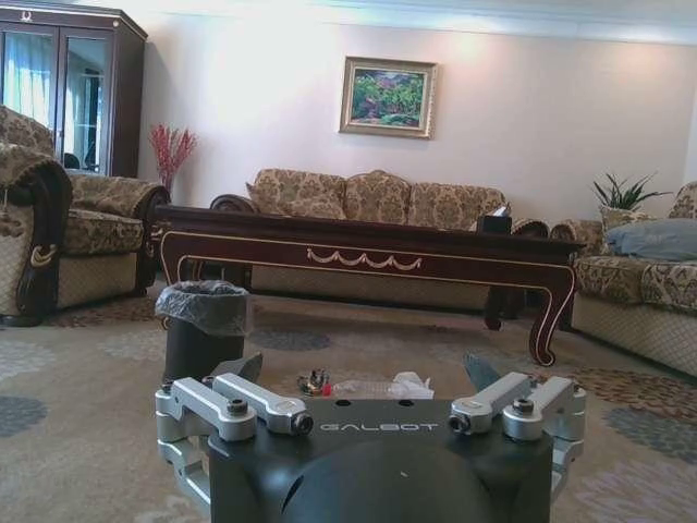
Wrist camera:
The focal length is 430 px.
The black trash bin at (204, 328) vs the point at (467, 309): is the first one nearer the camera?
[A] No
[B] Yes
B
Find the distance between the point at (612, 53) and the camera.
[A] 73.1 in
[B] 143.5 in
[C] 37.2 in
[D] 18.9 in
B
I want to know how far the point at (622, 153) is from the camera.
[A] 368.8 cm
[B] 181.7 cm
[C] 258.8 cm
A
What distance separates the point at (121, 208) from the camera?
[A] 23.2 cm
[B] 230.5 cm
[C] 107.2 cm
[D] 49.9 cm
B
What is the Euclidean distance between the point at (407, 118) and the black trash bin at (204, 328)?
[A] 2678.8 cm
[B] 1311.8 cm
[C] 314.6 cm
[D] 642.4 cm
C
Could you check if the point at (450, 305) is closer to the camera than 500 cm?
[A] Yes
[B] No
A
